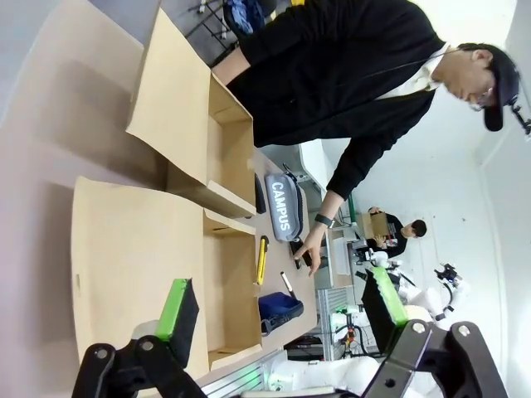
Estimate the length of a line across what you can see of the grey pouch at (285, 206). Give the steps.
Real size ≈ 21.6 cm
Opposite edges: (280, 173), (291, 240)
Apparent size = √((291 - 280)² + (240 - 173)²) = 68 px
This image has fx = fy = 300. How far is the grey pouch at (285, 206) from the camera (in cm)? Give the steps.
Depth = focal length × real size / apparent size = 300 × 21.6 / 68 = 95.3 cm
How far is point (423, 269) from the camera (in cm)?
283.0
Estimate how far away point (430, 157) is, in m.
3.193
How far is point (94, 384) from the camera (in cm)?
6.9
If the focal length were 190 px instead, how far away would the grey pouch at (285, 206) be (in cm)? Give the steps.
Depth = focal length × real size / apparent size = 190 × 21.6 / 68 = 60.4 cm
